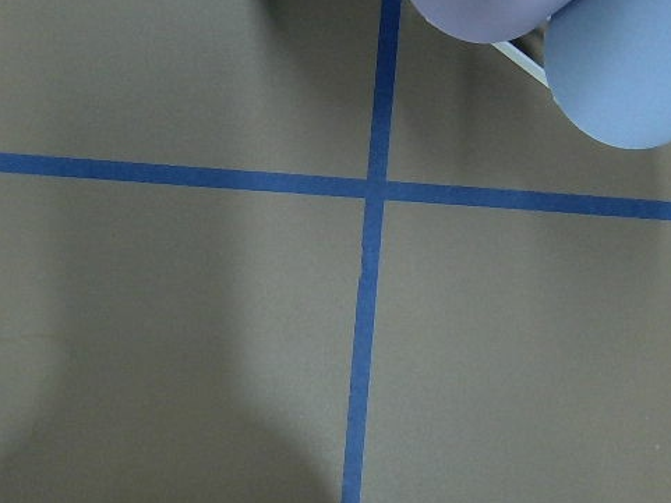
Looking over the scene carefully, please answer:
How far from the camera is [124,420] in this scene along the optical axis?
13.68 inches

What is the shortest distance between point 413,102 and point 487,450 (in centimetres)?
19.0

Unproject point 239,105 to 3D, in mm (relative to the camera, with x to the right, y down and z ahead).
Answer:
(-50, -76, 330)

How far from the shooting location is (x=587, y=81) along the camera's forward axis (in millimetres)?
245

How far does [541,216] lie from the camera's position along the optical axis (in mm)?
338

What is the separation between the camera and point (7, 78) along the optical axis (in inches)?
12.87

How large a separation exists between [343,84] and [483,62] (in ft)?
0.238

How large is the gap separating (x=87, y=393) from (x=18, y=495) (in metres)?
0.068

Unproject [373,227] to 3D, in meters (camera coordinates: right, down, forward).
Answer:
(0.020, -0.012, 0.338)

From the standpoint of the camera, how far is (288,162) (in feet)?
1.094

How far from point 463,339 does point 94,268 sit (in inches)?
7.81

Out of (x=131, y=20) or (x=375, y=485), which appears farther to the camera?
(x=375, y=485)

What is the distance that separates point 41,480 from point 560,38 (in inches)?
13.28

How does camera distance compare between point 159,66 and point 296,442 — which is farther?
point 296,442

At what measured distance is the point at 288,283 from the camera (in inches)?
13.41

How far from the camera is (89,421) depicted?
0.347 metres

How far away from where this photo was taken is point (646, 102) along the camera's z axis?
0.748 ft

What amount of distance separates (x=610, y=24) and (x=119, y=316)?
267 mm

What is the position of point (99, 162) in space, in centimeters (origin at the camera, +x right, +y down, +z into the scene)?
(-12.2, -4.6, 33.2)

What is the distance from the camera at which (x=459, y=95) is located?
33.1cm

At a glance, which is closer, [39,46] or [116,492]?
[39,46]
